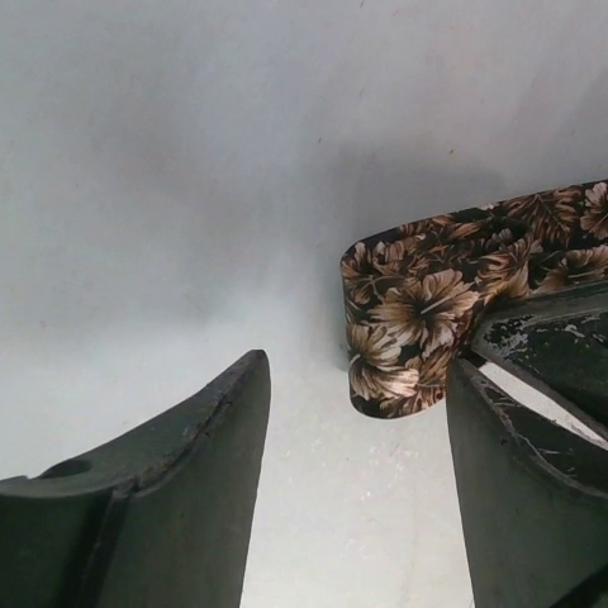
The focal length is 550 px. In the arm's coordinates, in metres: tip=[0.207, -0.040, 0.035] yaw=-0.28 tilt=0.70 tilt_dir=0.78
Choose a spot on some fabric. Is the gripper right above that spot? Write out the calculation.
Fabric: pixel (542, 241)
Going straight down, the gripper lands at: (319, 336)
Error right in the image ≈ 0.083 m
Error up in the image ≈ 0.026 m
Image right, in the arm's axes = (cos(yaw), sin(yaw)) = (cos(-0.28), sin(-0.28)) = (0.961, -0.276)
Image up, in the arm's axes = (-sin(yaw), cos(yaw)) = (0.276, 0.961)
Move = error right × image right + error up × image up = 0.083 × (0.961, -0.276) + 0.026 × (0.276, 0.961) = (0.087, 0.002) m
Target = tip + move = (0.207, -0.040) + (0.087, 0.002) = (0.294, -0.038) m
Distance to move = √(0.087² + 0.002²) = 0.087 m
Lined up (within 0.02 m)? 0.087 ≥ 0.02, so no
